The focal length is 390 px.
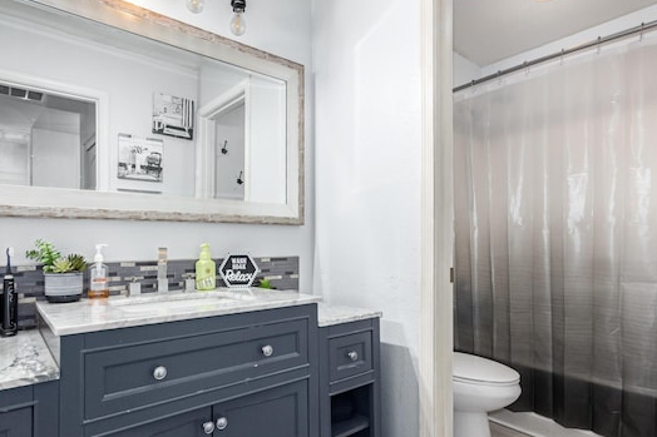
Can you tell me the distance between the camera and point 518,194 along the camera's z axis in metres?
2.36

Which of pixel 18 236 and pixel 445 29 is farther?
pixel 445 29

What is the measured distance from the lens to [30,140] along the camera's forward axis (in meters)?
1.21

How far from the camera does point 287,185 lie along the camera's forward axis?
189cm

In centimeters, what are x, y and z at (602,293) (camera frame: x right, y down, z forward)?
(136, 38, 204)

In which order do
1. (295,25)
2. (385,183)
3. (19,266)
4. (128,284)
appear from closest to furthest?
(19,266) < (128,284) < (385,183) < (295,25)

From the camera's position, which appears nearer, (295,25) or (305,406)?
(305,406)

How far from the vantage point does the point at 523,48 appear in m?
2.59

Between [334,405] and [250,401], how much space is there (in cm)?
57

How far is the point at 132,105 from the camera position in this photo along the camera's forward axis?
1.44 meters

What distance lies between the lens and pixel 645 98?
1950 millimetres

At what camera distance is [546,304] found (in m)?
2.23

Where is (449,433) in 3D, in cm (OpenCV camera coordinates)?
(44, 79, 143)

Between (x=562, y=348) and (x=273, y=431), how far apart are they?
175cm

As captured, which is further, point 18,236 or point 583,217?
point 583,217

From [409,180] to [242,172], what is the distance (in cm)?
73

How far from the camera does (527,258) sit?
7.58ft

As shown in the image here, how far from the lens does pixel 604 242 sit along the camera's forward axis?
204 centimetres

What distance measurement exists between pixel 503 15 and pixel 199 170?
187 centimetres

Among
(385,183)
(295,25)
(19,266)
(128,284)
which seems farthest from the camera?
(295,25)

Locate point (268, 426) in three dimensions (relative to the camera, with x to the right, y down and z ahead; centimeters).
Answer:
(-18, 62, 113)

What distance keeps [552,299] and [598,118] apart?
3.19ft

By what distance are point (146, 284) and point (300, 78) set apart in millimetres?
1220
